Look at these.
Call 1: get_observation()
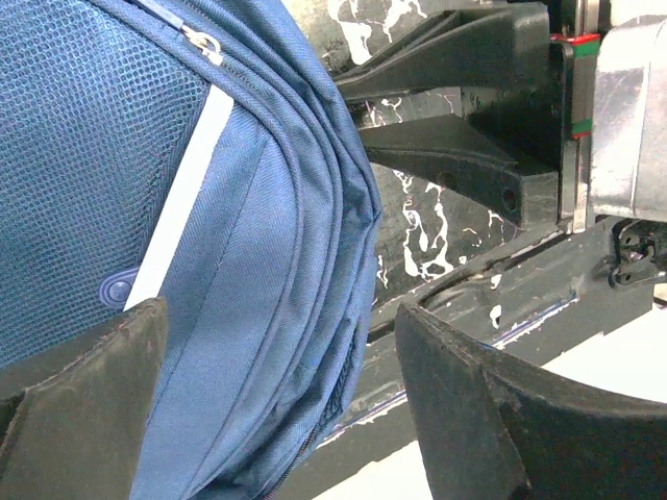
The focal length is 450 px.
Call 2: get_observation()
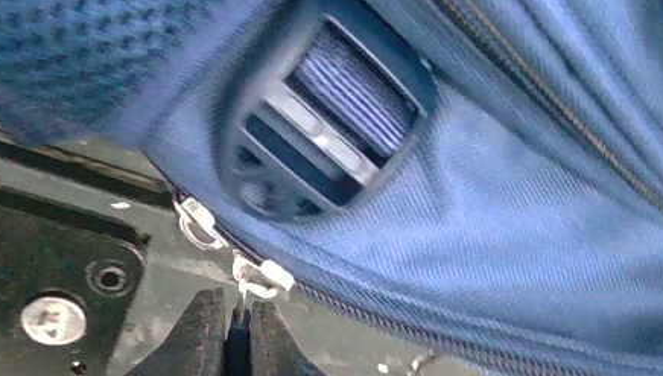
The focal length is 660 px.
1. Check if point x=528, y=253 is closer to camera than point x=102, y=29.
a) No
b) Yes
a
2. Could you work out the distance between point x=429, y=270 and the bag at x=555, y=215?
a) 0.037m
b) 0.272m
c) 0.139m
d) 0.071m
a
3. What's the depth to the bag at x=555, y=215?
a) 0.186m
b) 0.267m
a
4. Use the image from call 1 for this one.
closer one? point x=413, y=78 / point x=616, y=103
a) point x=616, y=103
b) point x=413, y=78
a
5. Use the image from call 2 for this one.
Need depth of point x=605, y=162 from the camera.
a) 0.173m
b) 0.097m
a
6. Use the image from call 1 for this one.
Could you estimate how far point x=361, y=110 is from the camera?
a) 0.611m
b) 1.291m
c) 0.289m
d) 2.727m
c
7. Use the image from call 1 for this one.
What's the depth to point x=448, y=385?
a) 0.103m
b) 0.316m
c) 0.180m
a
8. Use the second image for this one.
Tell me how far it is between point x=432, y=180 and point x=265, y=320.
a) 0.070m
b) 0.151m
a
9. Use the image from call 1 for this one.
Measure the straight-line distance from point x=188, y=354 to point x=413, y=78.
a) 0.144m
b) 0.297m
a
